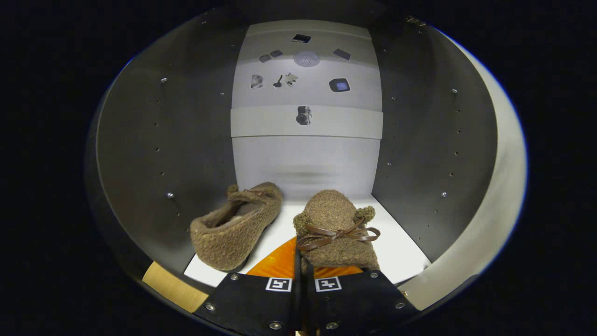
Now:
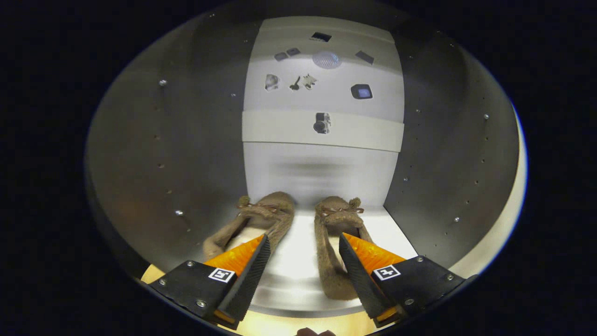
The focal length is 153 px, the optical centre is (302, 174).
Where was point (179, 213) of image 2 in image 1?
[170, 195]
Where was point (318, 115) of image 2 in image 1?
[299, 108]
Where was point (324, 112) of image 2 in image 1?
[305, 105]
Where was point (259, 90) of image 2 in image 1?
[245, 89]
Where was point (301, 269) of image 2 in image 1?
hidden
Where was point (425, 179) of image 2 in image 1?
[407, 160]
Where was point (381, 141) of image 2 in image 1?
[362, 129]
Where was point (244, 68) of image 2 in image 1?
[232, 70]
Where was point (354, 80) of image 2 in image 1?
[332, 75]
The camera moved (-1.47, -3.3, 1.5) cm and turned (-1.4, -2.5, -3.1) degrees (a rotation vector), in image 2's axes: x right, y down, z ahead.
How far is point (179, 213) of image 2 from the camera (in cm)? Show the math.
Same point in image 1: (170, 195)
Lens distortion: too large to triangulate
Depth by eye ≈ 12.6 cm
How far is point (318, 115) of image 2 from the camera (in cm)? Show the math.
Same point in image 1: (299, 108)
Lens distortion: too large to triangulate
Depth by eye ≈ 27.7 cm
